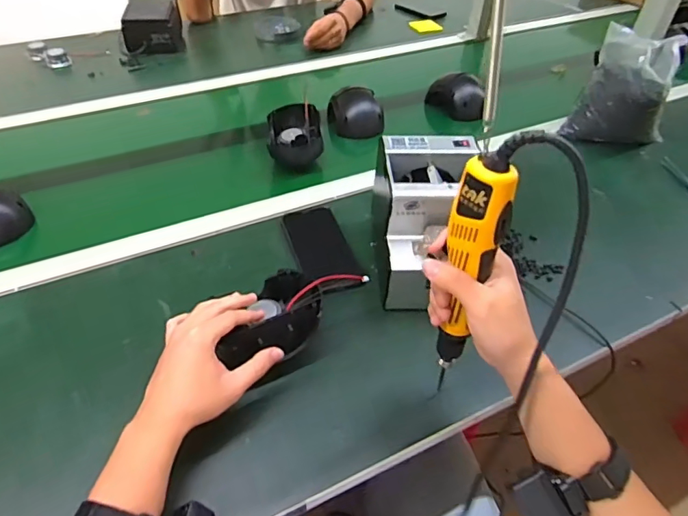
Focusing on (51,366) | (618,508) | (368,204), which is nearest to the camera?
(618,508)

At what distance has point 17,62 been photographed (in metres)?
1.11

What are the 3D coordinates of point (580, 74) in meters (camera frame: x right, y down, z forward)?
(0.567, -0.440, 1.234)

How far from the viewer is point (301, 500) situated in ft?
1.58

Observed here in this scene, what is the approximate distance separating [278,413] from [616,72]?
81.0 centimetres

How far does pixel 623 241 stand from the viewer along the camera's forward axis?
85.2 cm

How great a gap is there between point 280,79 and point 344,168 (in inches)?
18.45

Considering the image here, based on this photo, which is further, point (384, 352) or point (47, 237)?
point (47, 237)

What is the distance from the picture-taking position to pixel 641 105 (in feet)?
2.89

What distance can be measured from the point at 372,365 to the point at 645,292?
0.53 metres

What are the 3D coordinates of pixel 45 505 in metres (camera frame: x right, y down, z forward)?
(-0.279, 0.232, 0.463)

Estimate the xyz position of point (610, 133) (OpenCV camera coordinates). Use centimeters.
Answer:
(48.1, -22.5, 93.1)

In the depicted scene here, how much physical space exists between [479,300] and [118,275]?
18.75 inches

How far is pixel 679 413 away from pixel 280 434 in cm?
127.7

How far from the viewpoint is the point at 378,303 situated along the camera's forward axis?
0.65 metres

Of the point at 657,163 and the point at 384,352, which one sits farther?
the point at 657,163

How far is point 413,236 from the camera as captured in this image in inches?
24.04

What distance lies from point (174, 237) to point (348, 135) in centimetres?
37.8

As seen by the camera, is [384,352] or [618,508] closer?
[618,508]

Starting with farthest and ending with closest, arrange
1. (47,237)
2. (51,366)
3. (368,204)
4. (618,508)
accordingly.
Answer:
1. (47,237)
2. (368,204)
3. (51,366)
4. (618,508)

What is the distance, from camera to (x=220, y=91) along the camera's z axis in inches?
45.73

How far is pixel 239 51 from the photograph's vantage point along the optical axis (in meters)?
1.28

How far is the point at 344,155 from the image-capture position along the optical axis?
37.42 inches
